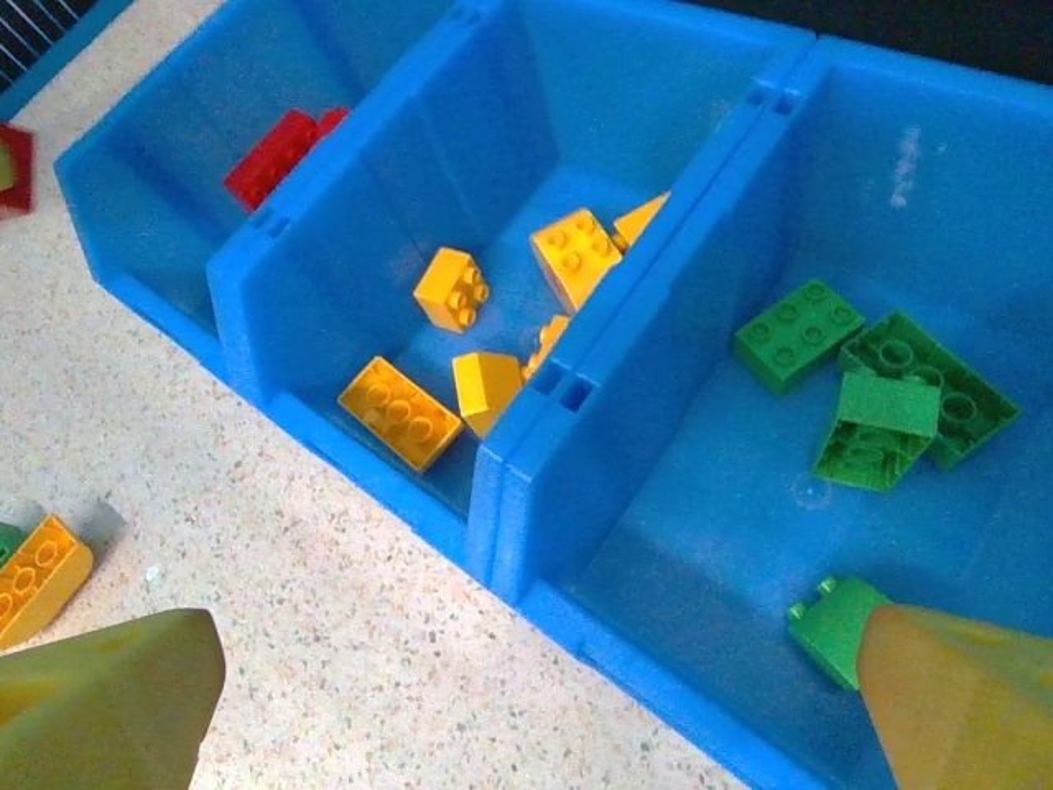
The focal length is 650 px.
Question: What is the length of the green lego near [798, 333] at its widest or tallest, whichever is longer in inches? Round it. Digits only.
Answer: 2

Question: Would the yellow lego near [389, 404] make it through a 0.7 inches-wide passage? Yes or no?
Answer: no

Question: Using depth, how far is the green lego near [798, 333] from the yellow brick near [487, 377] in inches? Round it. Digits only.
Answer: 6

